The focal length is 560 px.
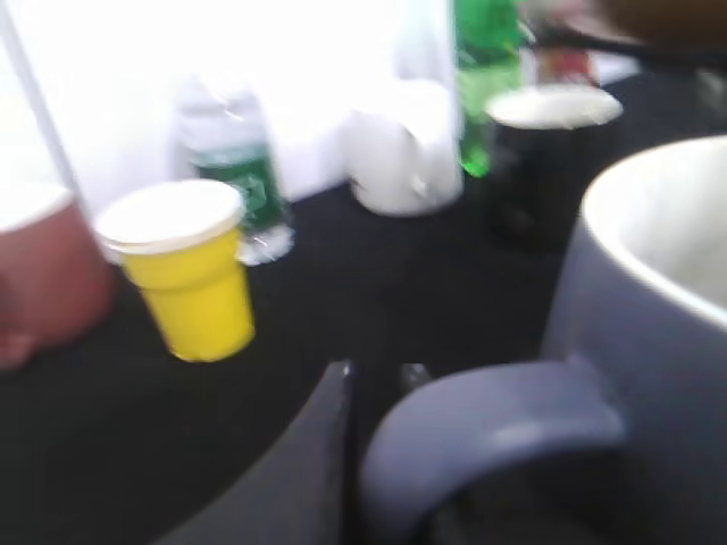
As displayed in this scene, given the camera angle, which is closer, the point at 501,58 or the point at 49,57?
the point at 49,57

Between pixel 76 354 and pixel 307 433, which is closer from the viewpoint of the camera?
pixel 307 433

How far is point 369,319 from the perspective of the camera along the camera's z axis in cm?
32.5

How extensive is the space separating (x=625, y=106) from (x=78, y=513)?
0.613m

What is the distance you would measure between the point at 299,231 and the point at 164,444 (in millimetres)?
220

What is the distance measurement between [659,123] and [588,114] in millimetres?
229

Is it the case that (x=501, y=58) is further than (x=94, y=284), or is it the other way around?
(x=501, y=58)

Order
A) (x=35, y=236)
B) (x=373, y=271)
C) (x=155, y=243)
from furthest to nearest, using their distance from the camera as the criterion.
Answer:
(x=373, y=271) → (x=35, y=236) → (x=155, y=243)

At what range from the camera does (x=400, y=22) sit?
525mm

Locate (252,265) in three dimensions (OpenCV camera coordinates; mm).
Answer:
(-81, 8, 407)

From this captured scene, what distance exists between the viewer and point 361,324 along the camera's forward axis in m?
0.323

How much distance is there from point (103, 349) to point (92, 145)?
16.1 centimetres

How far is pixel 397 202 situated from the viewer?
44.2 centimetres

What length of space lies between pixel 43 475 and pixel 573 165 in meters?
0.325

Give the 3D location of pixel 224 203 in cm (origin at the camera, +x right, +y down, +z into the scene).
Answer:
(-7.6, -2.7, 30.6)

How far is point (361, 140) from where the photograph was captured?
0.439 metres

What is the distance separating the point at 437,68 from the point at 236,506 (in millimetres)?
557

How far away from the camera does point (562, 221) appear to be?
0.357 meters

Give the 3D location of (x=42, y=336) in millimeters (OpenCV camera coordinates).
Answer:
(-189, 49, 333)

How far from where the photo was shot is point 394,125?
41.5 cm

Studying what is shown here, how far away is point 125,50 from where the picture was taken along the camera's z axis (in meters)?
0.405

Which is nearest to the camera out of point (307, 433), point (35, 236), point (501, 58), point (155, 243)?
point (307, 433)

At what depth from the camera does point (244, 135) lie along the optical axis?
1.263ft
